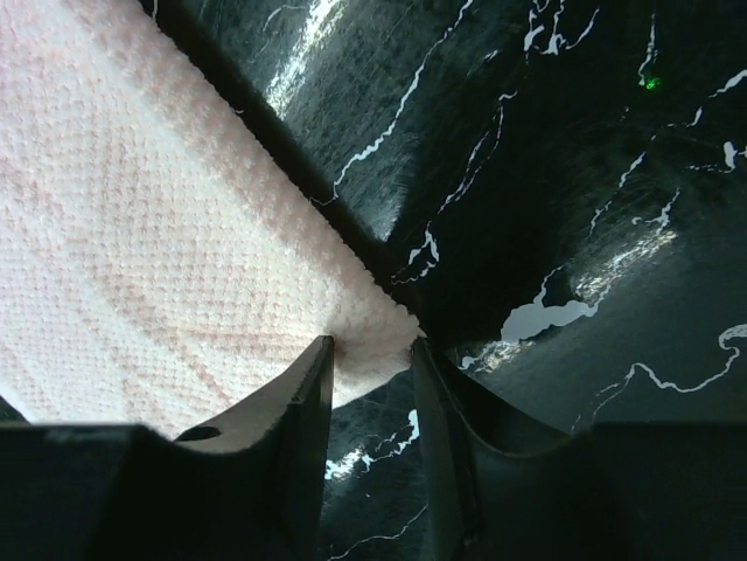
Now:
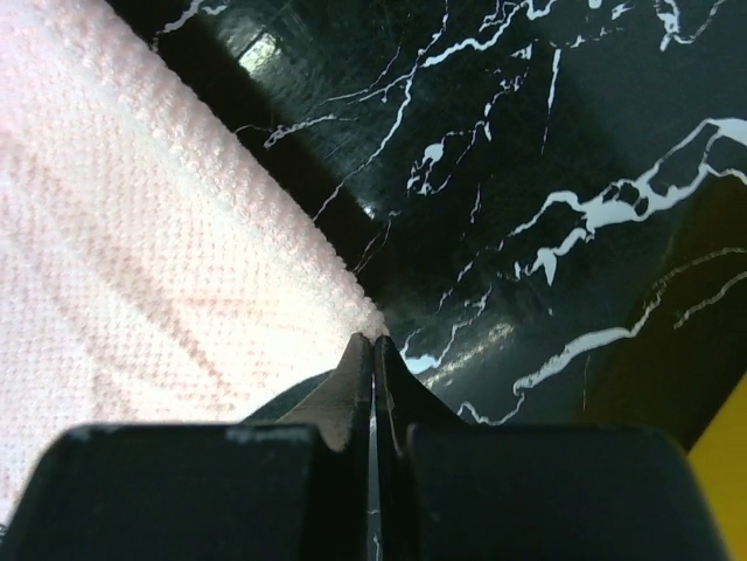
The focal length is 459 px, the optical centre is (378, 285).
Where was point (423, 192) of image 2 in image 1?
[551, 50]
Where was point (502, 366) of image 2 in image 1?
[700, 309]
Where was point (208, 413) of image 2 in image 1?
hidden
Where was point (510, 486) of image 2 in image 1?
on the gripper
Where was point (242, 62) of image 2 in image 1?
out of view
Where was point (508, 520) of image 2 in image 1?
on the gripper
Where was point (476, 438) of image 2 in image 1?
on the gripper
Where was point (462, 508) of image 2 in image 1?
on the gripper
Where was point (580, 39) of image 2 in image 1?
out of view
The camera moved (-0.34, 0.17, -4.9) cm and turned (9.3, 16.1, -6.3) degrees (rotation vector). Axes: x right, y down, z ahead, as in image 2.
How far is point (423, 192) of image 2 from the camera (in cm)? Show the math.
In image 1: (551, 50)
Lens distortion: small
With the camera's turn undone = (551, 50) rotated by (-9.3, -16.1, 6.3) degrees = (426, 160)
Shift in y = 160 - 192 = -32 px
Pixels from centre = 160 - 285 = -125 px
Depth = (focal length · move down - pixels from centre · move ahead) / shift = (459 · 0.17 - (-125) · (-4.9)) / (-32) = (78.03 - 612.5) / (-32) = -534.47 / (-32) = 16.7 cm
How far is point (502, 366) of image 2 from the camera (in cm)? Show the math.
In image 1: (700, 309)
Lens distortion: small
With the camera's turn undone = (700, 309) rotated by (-9.3, -16.1, 6.3) degrees = (533, 402)
Shift in y = 402 - 366 = 36 px
Pixels from centre = 402 - 285 = 117 px
Depth = (focal length · move down - pixels from centre · move ahead) / shift = (459 · 0.17 - 117 · (-4.9)) / 36 = (78.03 - (-573.3)) / 36 = 651.33 / 36 = 18.1 cm
